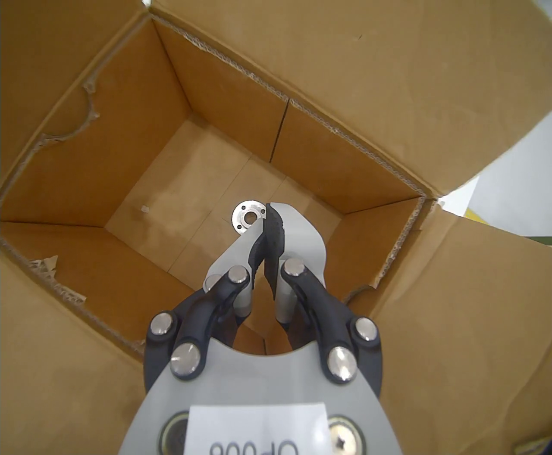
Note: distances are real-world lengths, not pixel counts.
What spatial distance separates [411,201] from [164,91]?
0.969 ft

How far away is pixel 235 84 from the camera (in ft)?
0.627

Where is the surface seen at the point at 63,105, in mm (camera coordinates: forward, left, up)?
(155, 163, 92)

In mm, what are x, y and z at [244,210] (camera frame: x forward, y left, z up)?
(311, 34, 13)

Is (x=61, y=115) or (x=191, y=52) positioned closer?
(x=61, y=115)

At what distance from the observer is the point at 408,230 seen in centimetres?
17.2

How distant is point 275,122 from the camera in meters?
0.210

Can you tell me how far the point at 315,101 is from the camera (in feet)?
0.534

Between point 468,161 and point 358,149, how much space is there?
0.264 feet

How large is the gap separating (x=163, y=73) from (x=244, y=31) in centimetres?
12.2

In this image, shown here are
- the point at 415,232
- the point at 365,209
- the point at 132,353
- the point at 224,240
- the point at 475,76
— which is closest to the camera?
the point at 475,76

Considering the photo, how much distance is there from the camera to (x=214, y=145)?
0.322 m

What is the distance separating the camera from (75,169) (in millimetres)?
198

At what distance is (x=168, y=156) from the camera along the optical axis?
1.033 ft

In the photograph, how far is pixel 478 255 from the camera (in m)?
0.138

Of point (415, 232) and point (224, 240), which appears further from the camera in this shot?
point (224, 240)

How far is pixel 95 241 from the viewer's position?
0.244 metres

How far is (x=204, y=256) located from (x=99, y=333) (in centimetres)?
16.7

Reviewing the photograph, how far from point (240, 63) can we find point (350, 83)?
0.092 metres

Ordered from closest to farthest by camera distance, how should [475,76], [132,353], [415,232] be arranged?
[475,76], [132,353], [415,232]

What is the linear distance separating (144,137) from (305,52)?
220 millimetres

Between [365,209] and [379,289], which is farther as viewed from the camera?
[365,209]

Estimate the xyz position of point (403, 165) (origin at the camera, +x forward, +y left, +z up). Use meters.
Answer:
(0.163, -0.111, 0.044)
